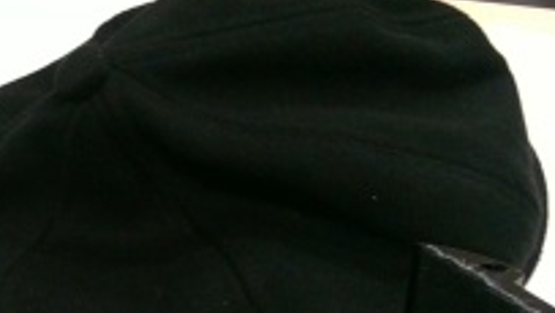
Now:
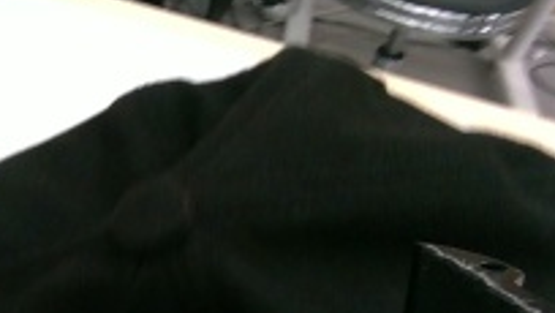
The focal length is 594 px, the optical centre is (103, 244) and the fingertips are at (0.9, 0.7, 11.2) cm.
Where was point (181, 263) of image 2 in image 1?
[102, 99]
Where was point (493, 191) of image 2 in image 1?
[355, 23]
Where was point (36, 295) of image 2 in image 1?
[11, 146]
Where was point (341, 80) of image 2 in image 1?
out of view
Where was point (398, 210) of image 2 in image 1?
[274, 44]
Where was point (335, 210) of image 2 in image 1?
[220, 50]
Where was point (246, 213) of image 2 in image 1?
[150, 60]
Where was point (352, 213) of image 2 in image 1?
[233, 50]
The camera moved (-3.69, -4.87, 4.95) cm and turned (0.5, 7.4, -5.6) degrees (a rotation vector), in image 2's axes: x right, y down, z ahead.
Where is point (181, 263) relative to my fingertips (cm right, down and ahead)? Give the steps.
In image 1: (102, 99)
Lens distortion: small
With the camera's turn undone = (102, 99) rotated by (-0.5, -7.4, 5.6) degrees = (39, 100)
Shift in y = 100 - 263 = -163 px
Pixels from centre = 100 - 244 = -144 px
Depth = (focal length · move down - pixels from centre · move ahead) / shift = (594 · (-4.87) - (-144) · 4.95) / (-163) = (-2892.78 - (-712.8)) / (-163) = -2179.98 / (-163) = 13.4 cm
Right of the camera = (x - centre x) · depth / focal length = (181 - 103) · 13.4 / 594 = 1.8 cm
Down from the camera = (y - centre y) · depth / focal length = (263 - 244) · 13.4 / 594 = 0.4 cm
From the fingertips = (right, down, depth) - fingertips = (1.8, 0.4, 13.4) - (0.9, 0.7, 11.2) = (0.9, -0.3, 2.2) cm
Between the fingers? no
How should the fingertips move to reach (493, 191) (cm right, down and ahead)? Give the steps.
In image 1: (355, 23)
Lens distortion: small
With the camera's turn undone = (355, 23) rotated by (-0.5, -7.4, 5.6) degrees = (287, 60)
Shift in x = 287 - 493 = -206 px
Pixels from centre = 287 - 103 = 184 px
Depth = (focal length · move right - pixels from centre · move ahead) / shift = (594 · (-3.69) - 184 · 4.95) / (-206) = (-2191.86 - 910.8) / (-206) = -3102.66 / (-206) = 15.1 cm
Right of the camera ≈ 10.1 cm
Down from the camera ≈ -1.3 cm
From the fingertips = (right, down, depth) - fingertips = (10.1, -1.3, 15.1) - (0.9, 0.7, 11.2) = (9.2, -2.0, 3.9) cm
Between the fingers? no
